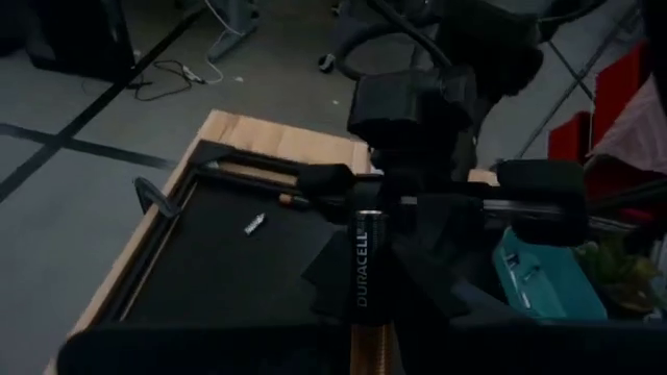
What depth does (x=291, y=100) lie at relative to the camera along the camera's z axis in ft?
7.21

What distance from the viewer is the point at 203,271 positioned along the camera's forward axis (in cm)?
44.3

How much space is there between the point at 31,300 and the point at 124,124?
0.98 metres

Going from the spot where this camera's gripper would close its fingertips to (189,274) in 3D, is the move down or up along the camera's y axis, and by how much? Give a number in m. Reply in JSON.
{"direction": "down", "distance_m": 0.090}

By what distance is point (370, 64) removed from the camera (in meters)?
2.59

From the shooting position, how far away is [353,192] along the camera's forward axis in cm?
24.2

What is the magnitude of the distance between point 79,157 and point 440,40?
6.107ft

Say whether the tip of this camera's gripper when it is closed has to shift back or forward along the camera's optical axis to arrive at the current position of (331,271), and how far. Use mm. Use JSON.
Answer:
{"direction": "back", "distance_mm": 32}

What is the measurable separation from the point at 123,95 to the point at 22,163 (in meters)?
0.64

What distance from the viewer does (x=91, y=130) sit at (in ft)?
5.59

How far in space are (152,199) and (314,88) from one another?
2.01 m

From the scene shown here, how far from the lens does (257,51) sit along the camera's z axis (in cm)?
254.2

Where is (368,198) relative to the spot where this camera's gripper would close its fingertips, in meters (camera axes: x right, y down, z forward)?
(0.012, -0.014, 0.121)

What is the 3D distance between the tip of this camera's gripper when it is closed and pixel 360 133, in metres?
0.12

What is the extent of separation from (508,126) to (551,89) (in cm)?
85.3

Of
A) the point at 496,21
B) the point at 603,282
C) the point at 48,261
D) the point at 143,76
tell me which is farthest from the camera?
the point at 143,76

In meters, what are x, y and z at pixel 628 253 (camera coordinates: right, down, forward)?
(0.419, 0.090, 0.477)

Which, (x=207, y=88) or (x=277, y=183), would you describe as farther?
(x=207, y=88)

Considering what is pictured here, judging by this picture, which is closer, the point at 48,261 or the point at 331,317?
the point at 331,317

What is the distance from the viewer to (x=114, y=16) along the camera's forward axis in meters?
1.81

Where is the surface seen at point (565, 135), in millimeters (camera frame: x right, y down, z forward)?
(1067, -254, 1553)

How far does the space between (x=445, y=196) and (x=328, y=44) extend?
2.92 m

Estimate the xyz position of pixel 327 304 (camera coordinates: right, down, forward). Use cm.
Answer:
(-0.1, 2.1, 6.2)

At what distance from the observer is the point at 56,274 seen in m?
1.20

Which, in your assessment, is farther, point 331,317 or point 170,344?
point 331,317

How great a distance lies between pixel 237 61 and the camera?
239.1 cm

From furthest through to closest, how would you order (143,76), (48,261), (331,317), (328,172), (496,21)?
(143,76)
(48,261)
(328,172)
(496,21)
(331,317)
